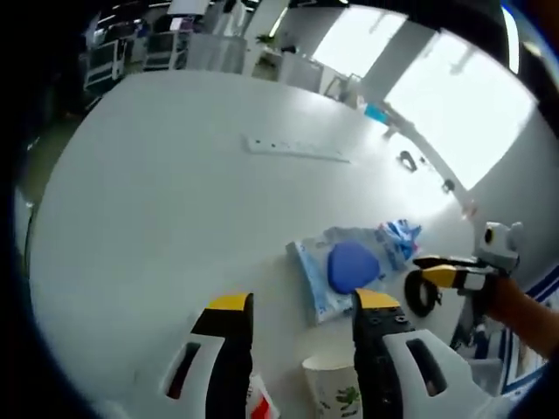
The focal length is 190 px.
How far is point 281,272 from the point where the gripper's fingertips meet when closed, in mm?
102

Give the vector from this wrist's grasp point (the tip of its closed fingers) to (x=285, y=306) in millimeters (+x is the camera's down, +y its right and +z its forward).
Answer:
(57, -11, 73)

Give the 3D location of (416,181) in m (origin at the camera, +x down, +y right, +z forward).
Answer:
(-0.161, 0.566, 0.741)

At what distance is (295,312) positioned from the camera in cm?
19.8

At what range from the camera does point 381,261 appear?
297mm

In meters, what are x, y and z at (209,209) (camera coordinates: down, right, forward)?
(-0.007, -0.117, 0.227)

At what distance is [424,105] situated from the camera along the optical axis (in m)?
1.704

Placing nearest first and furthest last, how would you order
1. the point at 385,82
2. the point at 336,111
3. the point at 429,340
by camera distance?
the point at 429,340, the point at 336,111, the point at 385,82

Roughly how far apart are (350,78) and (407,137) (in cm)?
117.4

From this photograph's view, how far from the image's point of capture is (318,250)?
0.248 metres

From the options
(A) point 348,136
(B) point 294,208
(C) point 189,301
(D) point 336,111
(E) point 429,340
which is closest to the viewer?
(E) point 429,340

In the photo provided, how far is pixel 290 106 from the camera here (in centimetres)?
56.0

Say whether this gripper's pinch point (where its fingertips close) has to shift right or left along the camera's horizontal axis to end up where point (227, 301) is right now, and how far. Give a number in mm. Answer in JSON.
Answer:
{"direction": "left", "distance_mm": 36}

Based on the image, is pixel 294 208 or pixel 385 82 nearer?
pixel 294 208

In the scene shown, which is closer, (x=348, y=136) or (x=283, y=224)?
(x=283, y=224)

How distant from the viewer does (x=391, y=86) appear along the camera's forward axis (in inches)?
78.35

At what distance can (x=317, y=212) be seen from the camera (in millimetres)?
312

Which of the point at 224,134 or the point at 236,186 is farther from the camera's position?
the point at 224,134

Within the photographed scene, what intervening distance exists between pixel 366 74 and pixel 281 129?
299.0 centimetres

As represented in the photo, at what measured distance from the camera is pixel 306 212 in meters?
0.301

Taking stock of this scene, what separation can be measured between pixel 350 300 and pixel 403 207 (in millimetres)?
391

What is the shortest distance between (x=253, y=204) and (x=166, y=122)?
0.906ft

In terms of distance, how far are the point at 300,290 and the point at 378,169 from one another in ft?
1.629

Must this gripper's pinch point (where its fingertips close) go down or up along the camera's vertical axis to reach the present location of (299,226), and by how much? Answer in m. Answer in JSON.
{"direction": "up", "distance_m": 0.033}

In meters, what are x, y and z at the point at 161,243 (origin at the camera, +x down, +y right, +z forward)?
(0.034, -0.158, 0.171)

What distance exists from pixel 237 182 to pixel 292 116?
355 millimetres

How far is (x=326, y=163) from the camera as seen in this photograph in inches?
16.62
